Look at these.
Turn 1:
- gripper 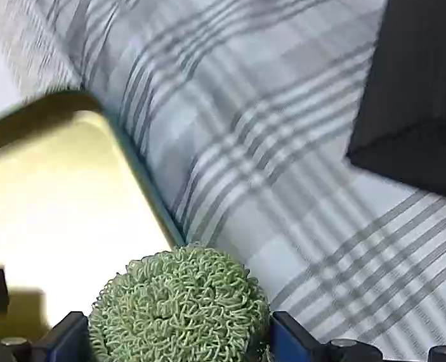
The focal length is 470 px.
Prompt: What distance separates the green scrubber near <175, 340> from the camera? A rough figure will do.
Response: 12 cm

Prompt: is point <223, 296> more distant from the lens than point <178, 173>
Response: no

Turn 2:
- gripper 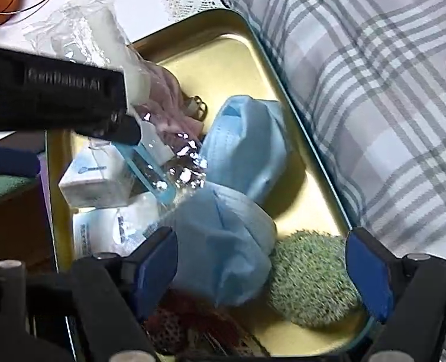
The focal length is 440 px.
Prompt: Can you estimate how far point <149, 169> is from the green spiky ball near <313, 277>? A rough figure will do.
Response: 13 cm

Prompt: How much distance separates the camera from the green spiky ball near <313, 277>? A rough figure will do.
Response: 24 cm

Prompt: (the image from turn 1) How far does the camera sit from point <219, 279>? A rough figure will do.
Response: 13 cm

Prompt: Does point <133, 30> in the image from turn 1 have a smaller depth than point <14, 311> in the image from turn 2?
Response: no

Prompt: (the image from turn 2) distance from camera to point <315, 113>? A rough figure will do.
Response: 30 cm

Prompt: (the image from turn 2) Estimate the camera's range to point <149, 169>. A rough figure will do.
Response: 30 cm

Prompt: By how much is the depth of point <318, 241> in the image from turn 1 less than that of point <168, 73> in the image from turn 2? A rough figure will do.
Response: 11 cm

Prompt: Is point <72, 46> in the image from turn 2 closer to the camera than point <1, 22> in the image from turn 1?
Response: yes

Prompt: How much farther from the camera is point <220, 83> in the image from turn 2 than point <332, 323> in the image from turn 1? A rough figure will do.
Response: 16 cm

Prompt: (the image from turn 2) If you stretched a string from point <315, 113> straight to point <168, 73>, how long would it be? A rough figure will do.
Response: 12 cm

